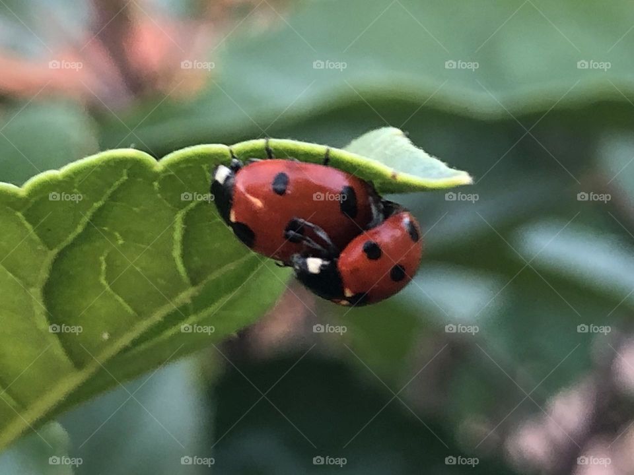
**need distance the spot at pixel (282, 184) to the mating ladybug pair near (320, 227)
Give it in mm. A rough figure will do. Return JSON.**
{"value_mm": 3}

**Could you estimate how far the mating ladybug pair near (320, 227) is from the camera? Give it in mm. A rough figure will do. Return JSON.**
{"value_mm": 46}

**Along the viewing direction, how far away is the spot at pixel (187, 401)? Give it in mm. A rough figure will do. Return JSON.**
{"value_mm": 59}

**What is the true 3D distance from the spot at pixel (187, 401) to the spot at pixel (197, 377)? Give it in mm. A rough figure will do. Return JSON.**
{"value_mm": 2}

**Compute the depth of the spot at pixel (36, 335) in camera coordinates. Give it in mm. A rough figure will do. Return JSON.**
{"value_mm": 39}

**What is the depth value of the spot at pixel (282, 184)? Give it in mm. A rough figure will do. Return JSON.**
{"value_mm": 43}

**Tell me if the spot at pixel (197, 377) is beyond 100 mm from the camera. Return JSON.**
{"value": false}

